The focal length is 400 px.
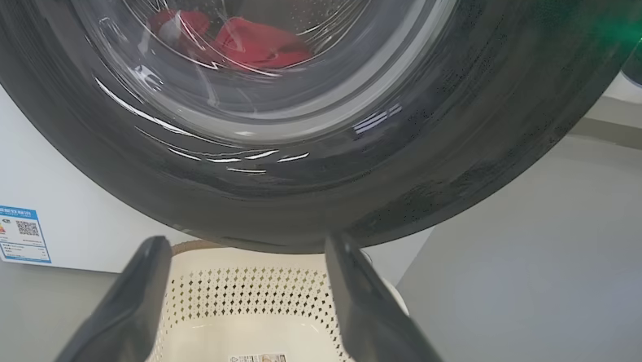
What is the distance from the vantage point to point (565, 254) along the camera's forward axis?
93.7 centimetres

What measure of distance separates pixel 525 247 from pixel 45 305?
90.1cm

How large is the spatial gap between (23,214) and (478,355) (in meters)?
0.683

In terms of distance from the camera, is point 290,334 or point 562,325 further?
point 562,325

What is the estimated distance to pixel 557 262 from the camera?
2.967 ft

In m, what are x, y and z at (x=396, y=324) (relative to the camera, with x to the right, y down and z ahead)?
(0.017, 0.033, 0.093)

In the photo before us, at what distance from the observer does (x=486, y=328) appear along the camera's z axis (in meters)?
0.694

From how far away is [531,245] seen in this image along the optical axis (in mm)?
920

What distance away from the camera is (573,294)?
2.756 feet

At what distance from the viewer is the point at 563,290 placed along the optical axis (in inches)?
33.00

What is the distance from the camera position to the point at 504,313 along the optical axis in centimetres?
73.5

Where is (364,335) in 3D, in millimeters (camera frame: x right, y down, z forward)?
(10, 36, 95)

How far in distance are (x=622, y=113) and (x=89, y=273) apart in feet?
5.620

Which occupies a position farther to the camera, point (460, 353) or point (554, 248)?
point (554, 248)

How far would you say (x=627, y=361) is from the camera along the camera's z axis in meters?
0.745

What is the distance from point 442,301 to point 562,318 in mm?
239
